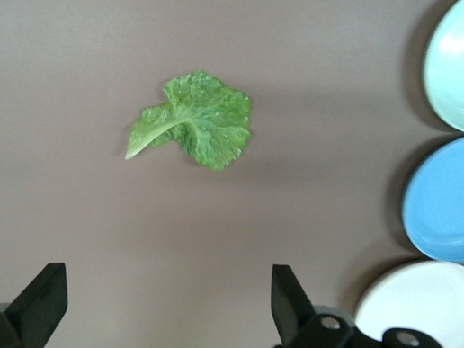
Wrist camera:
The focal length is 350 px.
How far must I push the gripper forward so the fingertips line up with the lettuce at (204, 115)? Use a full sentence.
Along where the gripper points, the separation between its tips and the lettuce at (204, 115) is 292 mm.

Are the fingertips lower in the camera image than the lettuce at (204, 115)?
Yes.

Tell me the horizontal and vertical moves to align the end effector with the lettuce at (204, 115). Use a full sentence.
To point right at the lettuce at (204, 115), I need to shift 27 mm right and 85 mm up.

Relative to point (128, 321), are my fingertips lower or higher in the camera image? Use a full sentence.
In the camera image, the fingertips appear higher than point (128, 321).

